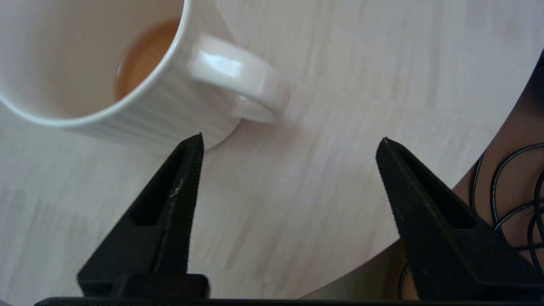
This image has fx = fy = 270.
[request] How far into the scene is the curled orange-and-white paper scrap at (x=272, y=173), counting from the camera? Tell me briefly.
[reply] I can't see the curled orange-and-white paper scrap here.
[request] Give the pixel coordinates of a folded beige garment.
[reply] This image doesn't seem to have a folded beige garment in it.
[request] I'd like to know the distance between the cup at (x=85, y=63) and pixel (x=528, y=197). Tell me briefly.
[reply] Measured point to point, the cup at (x=85, y=63) and pixel (x=528, y=197) are 56.2 centimeters apart.
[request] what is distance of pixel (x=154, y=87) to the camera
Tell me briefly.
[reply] Pixel (x=154, y=87) appears at a camera distance of 9.8 centimeters.
